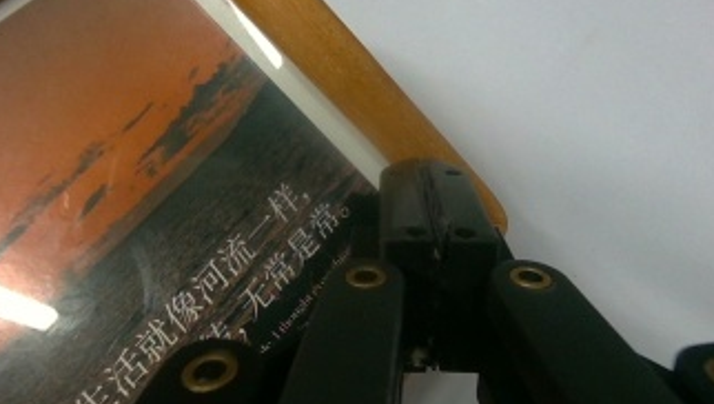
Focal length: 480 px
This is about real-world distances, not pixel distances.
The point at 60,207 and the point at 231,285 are 1.4 in apart.
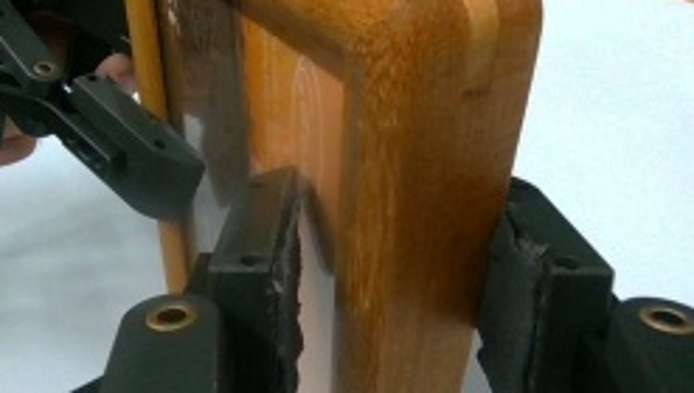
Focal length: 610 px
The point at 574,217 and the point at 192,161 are 7.8 in apart.
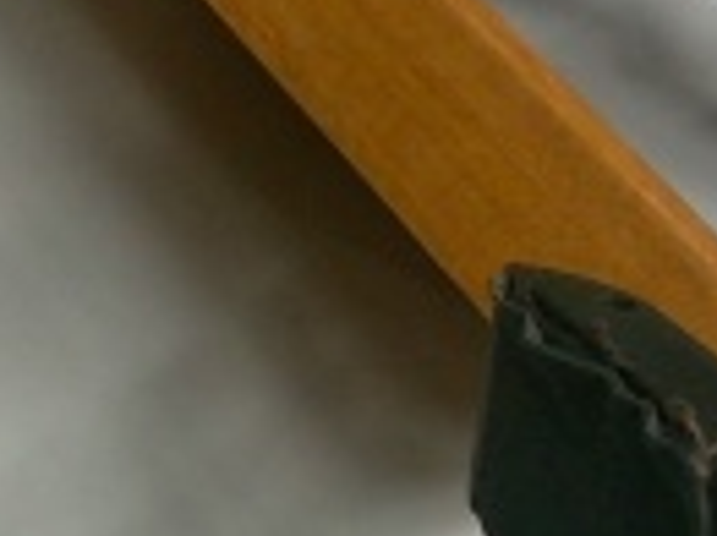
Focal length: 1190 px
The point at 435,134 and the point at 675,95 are 7.1 in apart.
